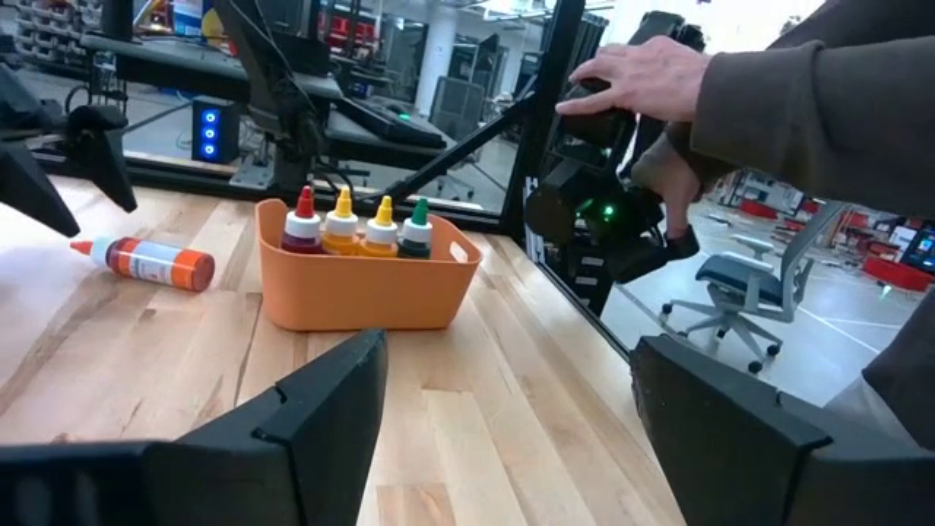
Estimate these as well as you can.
Operator: Camera-to-orange-labelled bottle seen at <143, 260> range?
A. 426 mm B. 94 mm C. 907 mm D. 200 mm
Robot: A.
Operator: The orange-labelled bottle seen at <143, 260> — how wide is it in reality?
A. 98 mm B. 57 mm C. 34 mm D. 20 mm
Robot: C.
Operator: What length does the orange-labelled bottle seen at <143, 260> have?
A. 139 mm B. 59 mm C. 91 mm
Robot: A.
